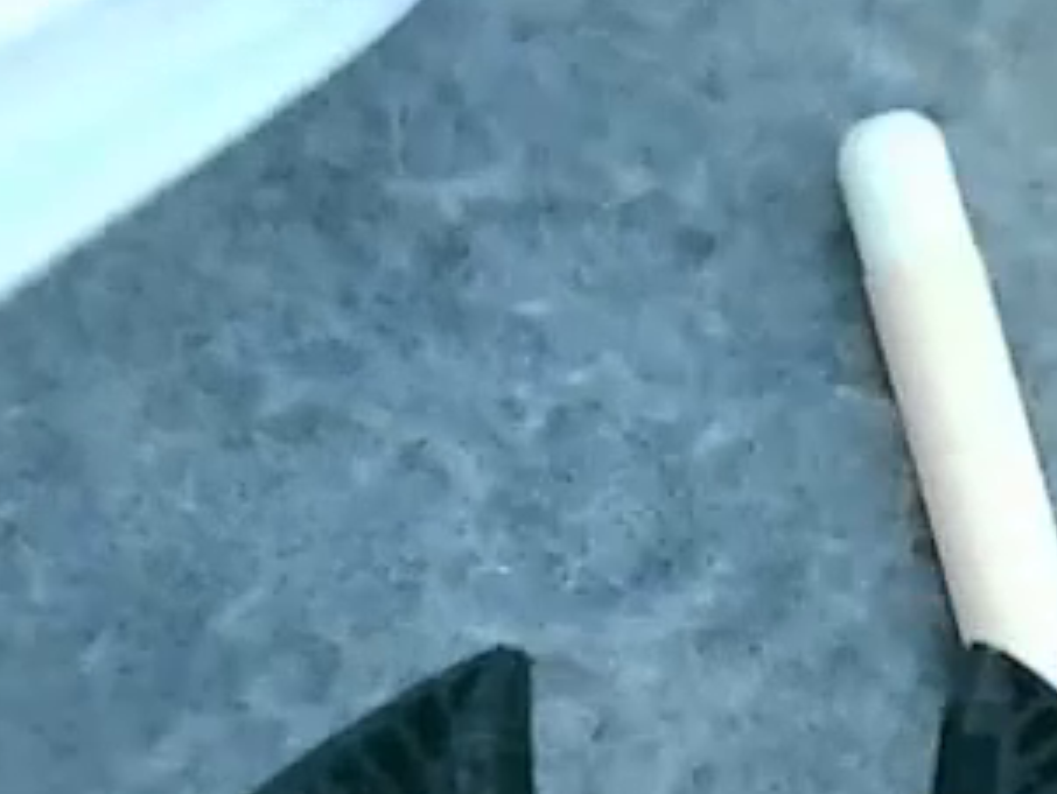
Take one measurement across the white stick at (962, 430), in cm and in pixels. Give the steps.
Actual size ≈ 1.2 cm
Opposite edges: (909, 445), (1027, 413)
Apparent size = √((1027 - 909)² + (445 - 413)²) = 122 px
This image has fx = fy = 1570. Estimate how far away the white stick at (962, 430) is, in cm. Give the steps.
Distance = focal length × actual size / apparent size = 1570 × 1.2 / 122 = 15.4 cm
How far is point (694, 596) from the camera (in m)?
0.167
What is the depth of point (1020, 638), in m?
0.159
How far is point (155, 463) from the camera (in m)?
0.168
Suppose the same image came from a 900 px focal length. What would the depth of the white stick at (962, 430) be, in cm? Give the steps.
Distance = focal length × actual size / apparent size = 900 × 1.2 / 122 = 8.9 cm
